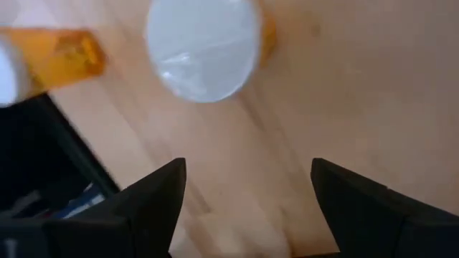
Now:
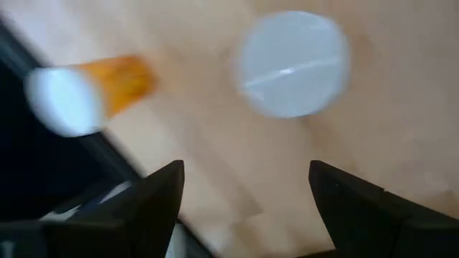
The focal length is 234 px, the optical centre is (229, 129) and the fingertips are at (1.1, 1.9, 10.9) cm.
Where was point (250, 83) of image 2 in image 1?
[163, 62]
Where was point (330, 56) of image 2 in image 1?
[241, 32]
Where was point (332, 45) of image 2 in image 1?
[243, 19]
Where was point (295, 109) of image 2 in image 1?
[213, 92]
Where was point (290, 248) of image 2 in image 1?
[240, 250]
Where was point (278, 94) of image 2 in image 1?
[191, 76]
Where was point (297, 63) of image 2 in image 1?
[208, 39]
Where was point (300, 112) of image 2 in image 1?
[218, 96]
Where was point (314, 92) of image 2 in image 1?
[226, 74]
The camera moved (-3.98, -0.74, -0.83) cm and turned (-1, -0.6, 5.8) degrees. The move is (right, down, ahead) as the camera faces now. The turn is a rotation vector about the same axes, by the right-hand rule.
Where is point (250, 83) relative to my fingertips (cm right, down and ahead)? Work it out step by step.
Same point in image 1: (163, 62)
Lens distortion: small
With the camera's turn undone = (163, 62) rotated by (1, 0.6, -5.8) degrees = (159, 65)
Shift in x = 159 - 250 = -91 px
Pixels from centre = 159 - 229 = -70 px
Depth = (focal length * move right - pixels from centre * move ahead) / shift = (234 * (-3.98) - (-70) * (-0.83)) / (-91) = (-931.32 - 58.1) / (-91) = -989.42 / (-91) = 10.9 cm
Right of the camera = (x - centre x) * depth / focal length = (250 - 229) * 10.9 / 234 = 1.0 cm
Down from the camera = (y - centre y) * depth / focal length = (83 - 129) * 10.9 / 234 = -2.1 cm
From the fingertips = (right, down, depth) - fingertips = (1.0, -2.1, 10.9) - (1.1, 1.9, 10.9) = (-0.1, -4.0, 0.0) cm
Between the fingers? no
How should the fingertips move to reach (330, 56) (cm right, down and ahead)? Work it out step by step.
Same point in image 1: (241, 32)
Lens distortion: small
With the camera's turn undone = (241, 32) rotated by (1, 0.6, -5.8) degrees = (233, 26)
Shift in x = 233 - 330 = -97 px
Pixels from centre = 233 - 229 = 4 px
Depth = (focal length * move right - pixels from centre * move ahead) / shift = (234 * (-3.98) - 4 * (-0.83)) / (-97) = (-931.32 - (-3.32)) / (-97) = -928 / (-97) = 9.6 cm
Right of the camera = (x - centre x) * depth / focal length = (330 - 229) * 9.6 / 234 = 4.1 cm
Down from the camera = (y - centre y) * depth / focal length = (56 - 129) * 9.6 / 234 = -3.0 cm
From the fingertips = (right, down, depth) - fingertips = (4.1, -3.0, 9.6) - (1.1, 1.9, 10.9) = (3.0, -4.9, -1.3) cm
Between the fingers? no
